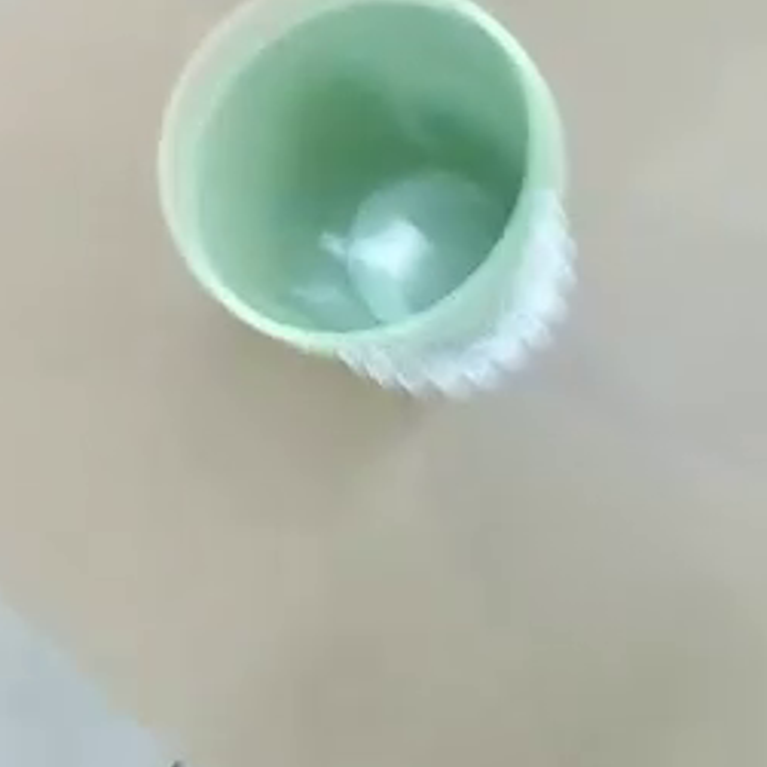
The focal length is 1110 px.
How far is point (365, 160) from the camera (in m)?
0.35
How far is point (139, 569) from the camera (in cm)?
39.0
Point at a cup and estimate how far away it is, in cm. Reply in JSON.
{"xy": [362, 132], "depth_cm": 32.4}
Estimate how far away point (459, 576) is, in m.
0.39
